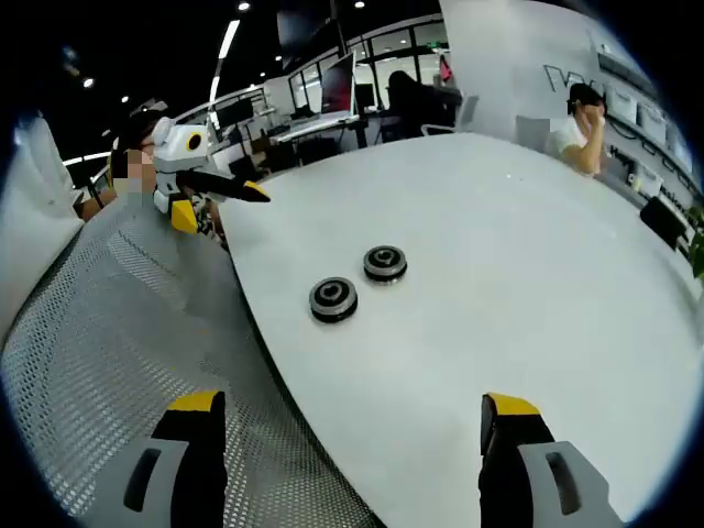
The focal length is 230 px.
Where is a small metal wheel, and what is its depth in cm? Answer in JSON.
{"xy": [333, 296], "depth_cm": 19.6}
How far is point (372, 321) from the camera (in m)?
0.20
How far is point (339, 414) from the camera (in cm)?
14.4
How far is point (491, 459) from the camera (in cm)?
5.7
